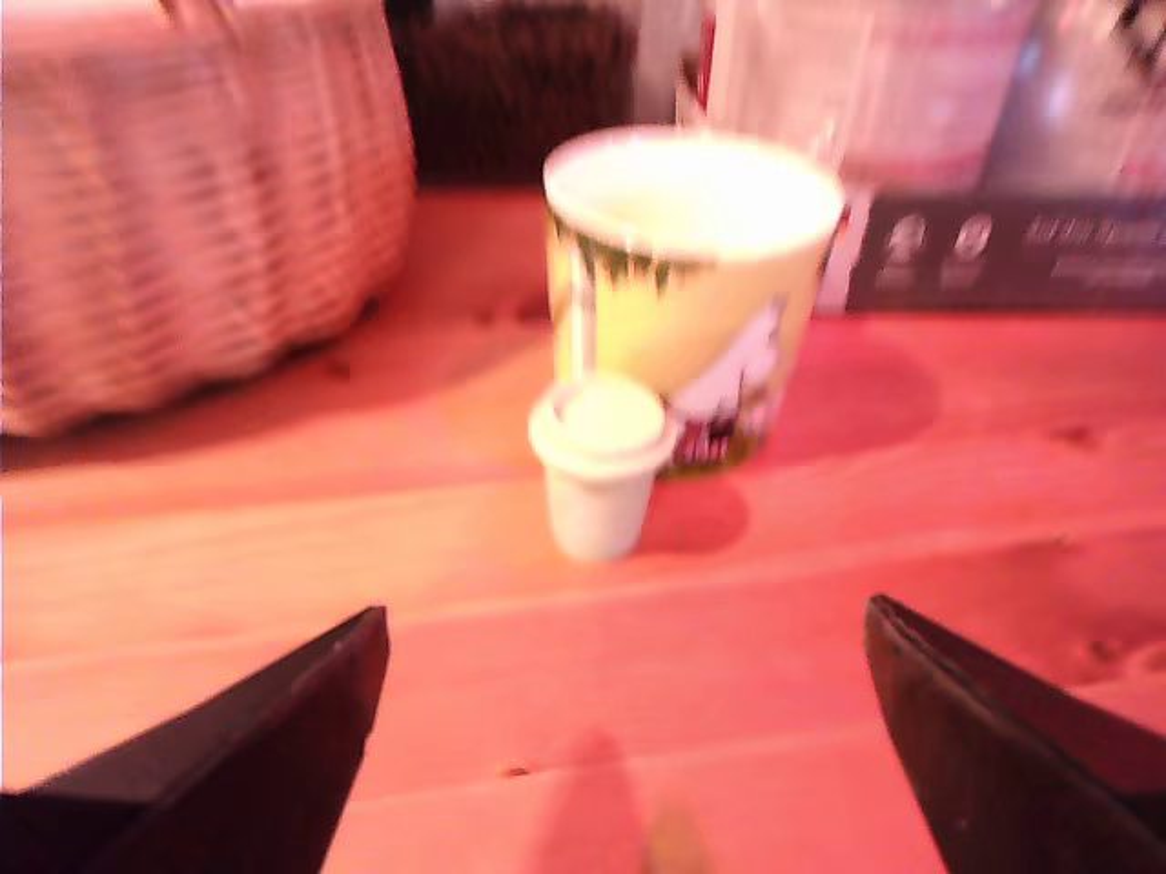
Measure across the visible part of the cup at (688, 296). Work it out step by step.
Actual span: about 7.4 cm
Edges: (547, 252), (803, 332)
Span in pixels = sqrt((803 - 547)^2 + (332 - 252)^2) = 268 px
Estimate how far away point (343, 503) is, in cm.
23.6
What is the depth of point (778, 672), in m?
0.20
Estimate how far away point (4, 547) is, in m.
0.22
